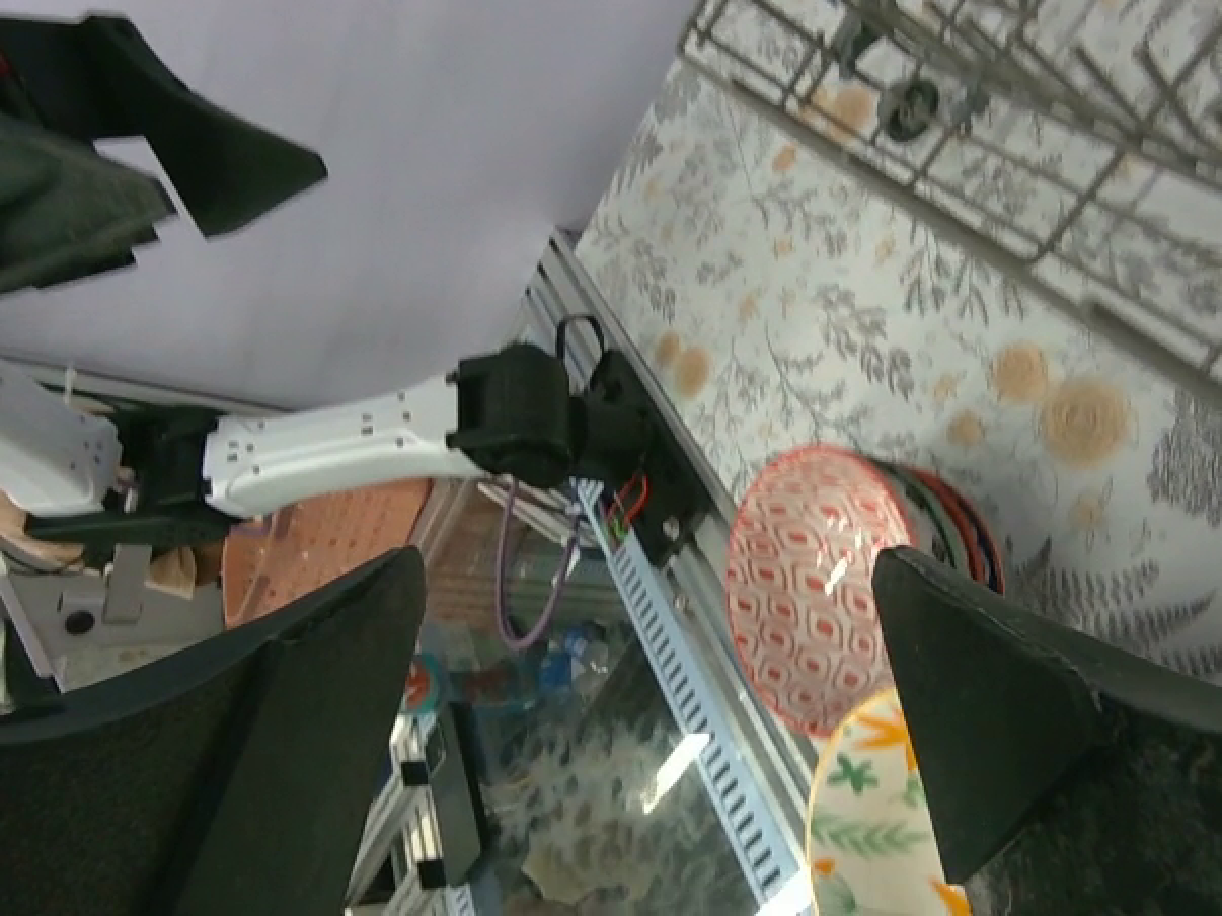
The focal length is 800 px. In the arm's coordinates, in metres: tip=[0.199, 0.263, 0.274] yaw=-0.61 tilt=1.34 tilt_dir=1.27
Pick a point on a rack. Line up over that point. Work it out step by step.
Rack: at (1127, 140)
Going straight down, the gripper lands at: (1211, 617)
Error right in the image ≈ 0.009 m (as if seen from straight overhead; perspective puts the point's pixel left of the landing spot)
Error up in the image ≈ 0.215 m
Image right, in the arm's axes = (cos(yaw), sin(yaw)) = (cos(-0.61), sin(-0.61)) = (0.820, -0.573)
Image up, in the arm's axes = (-sin(yaw), cos(yaw)) = (0.573, 0.820)
Move = error right × image right + error up × image up = 0.009 × (0.820, -0.573) + 0.215 × (0.573, 0.820) = (0.131, 0.171) m
Goal = tip + move = (0.199, 0.263) + (0.131, 0.171) = (0.330, 0.434) m
Length of the move = √(0.131² + 0.171²) = 0.215 m
Lined up already (within 0.02 m)? 0.215 ≥ 0.02, so no
